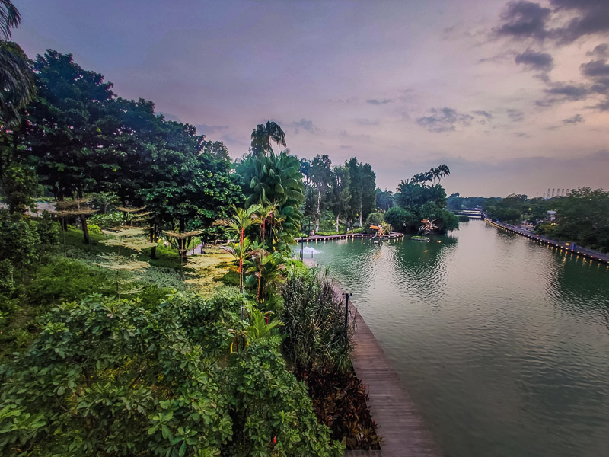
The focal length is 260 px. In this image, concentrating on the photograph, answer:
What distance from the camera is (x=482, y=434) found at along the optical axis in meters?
6.29

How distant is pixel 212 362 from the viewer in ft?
12.2

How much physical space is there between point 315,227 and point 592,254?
33.0 metres

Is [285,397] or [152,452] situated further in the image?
[285,397]

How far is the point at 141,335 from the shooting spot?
2.71 metres

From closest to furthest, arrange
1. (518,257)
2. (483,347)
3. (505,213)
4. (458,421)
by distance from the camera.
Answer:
(458,421), (483,347), (518,257), (505,213)

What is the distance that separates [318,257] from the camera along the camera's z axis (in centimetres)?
2547

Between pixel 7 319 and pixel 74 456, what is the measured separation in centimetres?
592

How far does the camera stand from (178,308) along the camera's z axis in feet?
10.9

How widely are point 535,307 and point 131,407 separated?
62.5 ft

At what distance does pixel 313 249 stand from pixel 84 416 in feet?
72.8

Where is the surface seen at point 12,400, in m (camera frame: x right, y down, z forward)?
(-2.34, 1.37, 2.05)

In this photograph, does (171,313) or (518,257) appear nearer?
(171,313)

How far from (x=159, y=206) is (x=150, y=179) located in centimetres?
170

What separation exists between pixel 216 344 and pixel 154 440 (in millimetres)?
1222

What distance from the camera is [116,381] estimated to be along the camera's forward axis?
2775mm

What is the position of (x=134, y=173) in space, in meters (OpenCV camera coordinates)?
(-8.34, -2.71, 12.56)

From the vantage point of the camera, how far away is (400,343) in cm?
1038

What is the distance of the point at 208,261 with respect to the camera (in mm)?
8969

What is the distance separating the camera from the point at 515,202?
74.6 metres

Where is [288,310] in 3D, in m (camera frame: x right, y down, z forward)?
(-0.52, 2.61, 8.18)

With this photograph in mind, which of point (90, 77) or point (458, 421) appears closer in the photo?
point (458, 421)

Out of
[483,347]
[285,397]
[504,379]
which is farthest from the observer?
[483,347]
